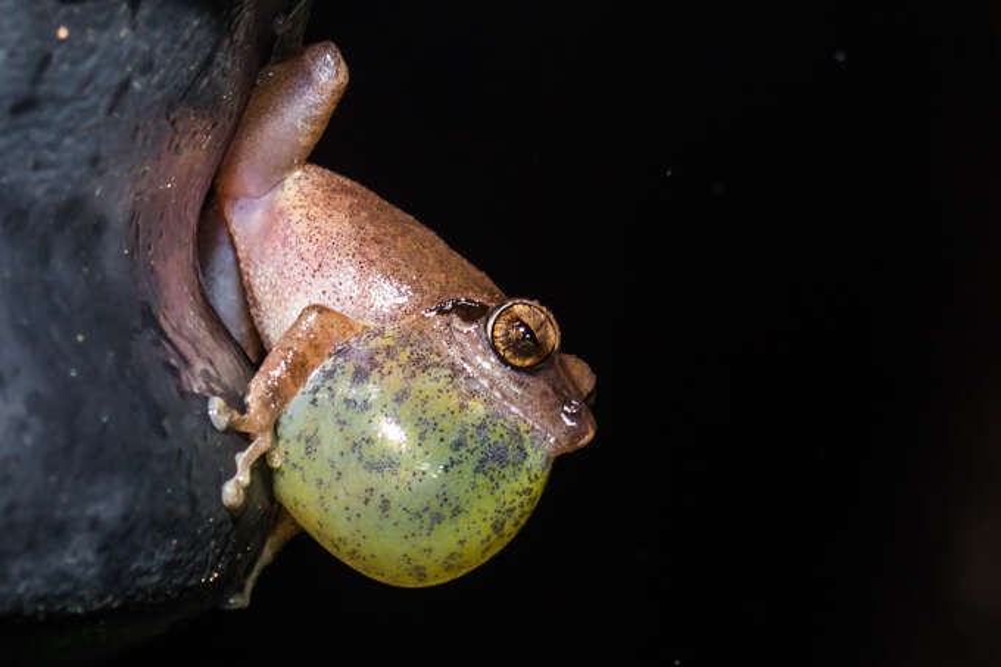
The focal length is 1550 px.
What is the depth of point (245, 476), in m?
0.083
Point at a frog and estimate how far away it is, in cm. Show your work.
Location: (376, 360)
Opposite edges: (252, 94), (477, 563)
Span in pixels = √((477 - 252)² + (563 - 94)²) = 520 px
Actual span ≈ 2.8 cm
Depth = focal length · actual span / span in pixels = 1550 · 2.8 / 520 = 8.3 cm
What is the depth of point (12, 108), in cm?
7.5
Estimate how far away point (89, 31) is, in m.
0.076
